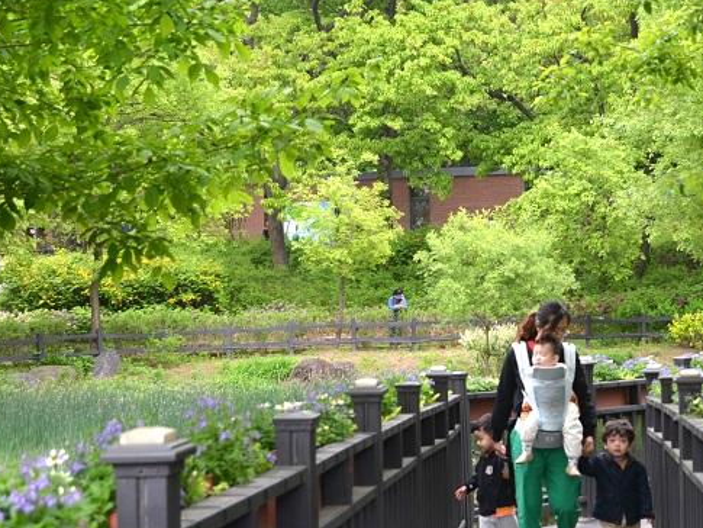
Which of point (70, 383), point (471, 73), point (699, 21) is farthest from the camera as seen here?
point (471, 73)

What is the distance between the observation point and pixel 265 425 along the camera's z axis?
5.39m

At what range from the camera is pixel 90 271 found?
37499mm

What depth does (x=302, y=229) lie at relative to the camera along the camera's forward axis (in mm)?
44147

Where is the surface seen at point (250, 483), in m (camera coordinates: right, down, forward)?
(-0.30, 0.65, 4.65)

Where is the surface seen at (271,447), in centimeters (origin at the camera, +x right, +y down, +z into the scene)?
(-27, 63, 533)

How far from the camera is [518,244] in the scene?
35990mm

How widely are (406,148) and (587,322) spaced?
412 inches

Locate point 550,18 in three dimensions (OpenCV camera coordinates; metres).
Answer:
(5.14, -6.38, 39.93)

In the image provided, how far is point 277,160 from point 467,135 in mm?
40155

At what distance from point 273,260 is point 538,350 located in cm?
3808

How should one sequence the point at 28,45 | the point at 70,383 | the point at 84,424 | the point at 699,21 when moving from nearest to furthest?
the point at 28,45 < the point at 699,21 < the point at 84,424 < the point at 70,383

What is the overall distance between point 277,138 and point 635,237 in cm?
3146

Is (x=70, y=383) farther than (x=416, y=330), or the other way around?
(x=416, y=330)

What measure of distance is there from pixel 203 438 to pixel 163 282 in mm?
38169

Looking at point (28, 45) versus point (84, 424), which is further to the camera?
point (84, 424)

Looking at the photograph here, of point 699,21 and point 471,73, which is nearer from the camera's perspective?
point 699,21

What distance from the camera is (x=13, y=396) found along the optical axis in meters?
23.5

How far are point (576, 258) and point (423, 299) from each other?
5.75 m

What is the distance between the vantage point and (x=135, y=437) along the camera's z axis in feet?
11.9

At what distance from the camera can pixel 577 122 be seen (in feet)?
137

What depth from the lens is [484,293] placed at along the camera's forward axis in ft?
120

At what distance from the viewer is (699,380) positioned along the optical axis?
8.05 meters
